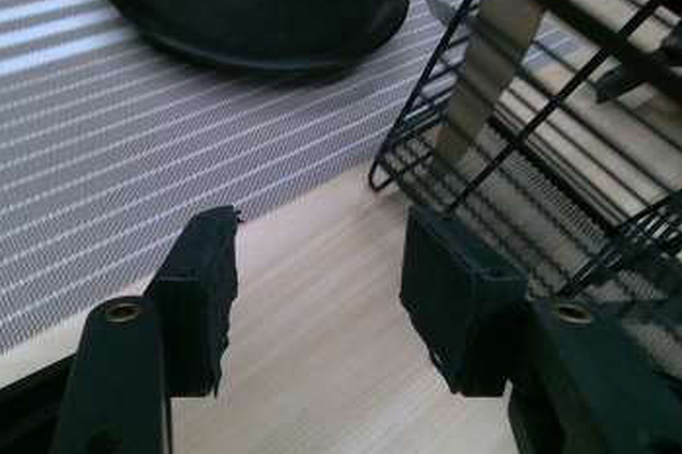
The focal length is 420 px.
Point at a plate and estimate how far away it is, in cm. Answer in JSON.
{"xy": [264, 24], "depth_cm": 28.1}
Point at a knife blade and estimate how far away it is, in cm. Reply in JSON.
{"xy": [476, 82], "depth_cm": 16.3}
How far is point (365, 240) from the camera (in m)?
0.219
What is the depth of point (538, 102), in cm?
30.3
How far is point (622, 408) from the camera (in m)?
0.051
